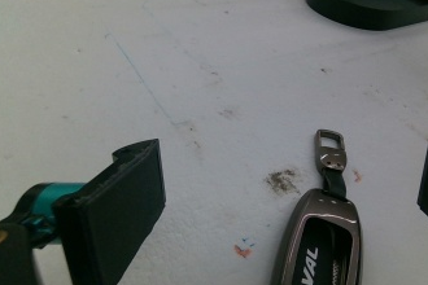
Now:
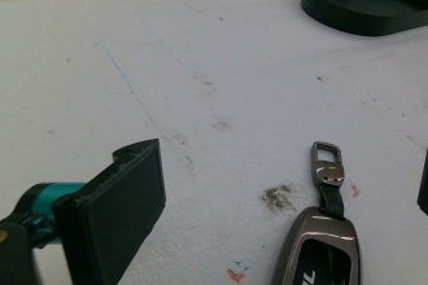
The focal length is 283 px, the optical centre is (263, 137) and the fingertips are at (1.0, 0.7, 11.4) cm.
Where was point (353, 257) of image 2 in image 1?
[354, 234]
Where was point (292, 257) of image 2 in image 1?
[296, 235]
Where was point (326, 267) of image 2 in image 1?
[328, 244]
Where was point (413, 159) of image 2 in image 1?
[414, 148]
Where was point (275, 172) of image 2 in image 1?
[280, 158]
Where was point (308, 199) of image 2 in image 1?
[312, 183]
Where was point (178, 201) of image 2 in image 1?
[187, 182]
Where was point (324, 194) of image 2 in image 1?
[328, 178]
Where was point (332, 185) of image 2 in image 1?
[335, 170]
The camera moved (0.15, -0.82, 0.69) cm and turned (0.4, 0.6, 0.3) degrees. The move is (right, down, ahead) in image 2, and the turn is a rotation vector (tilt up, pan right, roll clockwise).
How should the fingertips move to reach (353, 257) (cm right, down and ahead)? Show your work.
In image 1: (354, 234)
Lens distortion: small
With the camera's turn undone = (354, 234) rotated by (-0.4, -0.6, -0.3) degrees = (351, 235)
Shift in y = 235 - 257 = -22 px
Pixels from centre = 235 - 137 = 98 px
Depth = (focal length * move down - pixels from centre * move ahead) / shift = (283 * (-0.82) - 98 * 0.69) / (-22) = (-232.06 - 67.62) / (-22) = -299.68 / (-22) = 13.6 cm
Right of the camera = (x - centre x) * depth / focal length = (353 - 263) * 13.6 / 283 = 4.3 cm
Down from the camera = (y - centre y) * depth / focal length = (257 - 137) * 13.6 / 283 = 5.8 cm
Offset = (right, down, depth) - fingertips = (4.3, 5.8, 13.6) - (1.0, 0.7, 11.4) = (3.3, 5.1, 2.2) cm
If I closed now, would that point be between the fingertips? no
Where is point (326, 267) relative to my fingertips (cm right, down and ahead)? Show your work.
In image 1: (328, 244)
Lens distortion: small
With the camera's turn undone = (328, 244) rotated by (-0.4, -0.6, -0.3) degrees = (326, 246)
Shift in y = 246 - 267 = -21 px
Pixels from centre = 246 - 137 = 109 px
Depth = (focal length * move down - pixels from centre * move ahead) / shift = (283 * (-0.82) - 109 * 0.69) / (-21) = (-232.06 - 75.21) / (-21) = -307.27 / (-21) = 14.6 cm
Right of the camera = (x - centre x) * depth / focal length = (326 - 263) * 14.6 / 283 = 3.3 cm
Down from the camera = (y - centre y) * depth / focal length = (267 - 137) * 14.6 / 283 = 6.7 cm
Offset = (right, down, depth) - fingertips = (3.3, 6.7, 14.6) - (1.0, 0.7, 11.4) = (2.3, 6.0, 3.2) cm
If I closed now, would that point be between the fingertips? no
